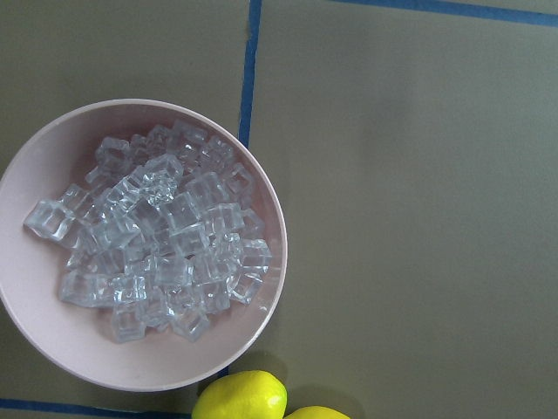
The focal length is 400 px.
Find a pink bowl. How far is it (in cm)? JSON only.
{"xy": [71, 333], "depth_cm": 30.7}
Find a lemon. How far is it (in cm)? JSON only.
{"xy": [247, 394], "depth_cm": 34.5}
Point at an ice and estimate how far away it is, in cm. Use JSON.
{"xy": [128, 326], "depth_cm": 32.8}
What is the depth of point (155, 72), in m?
0.352
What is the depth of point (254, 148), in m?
0.361
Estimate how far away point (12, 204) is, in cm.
27.9
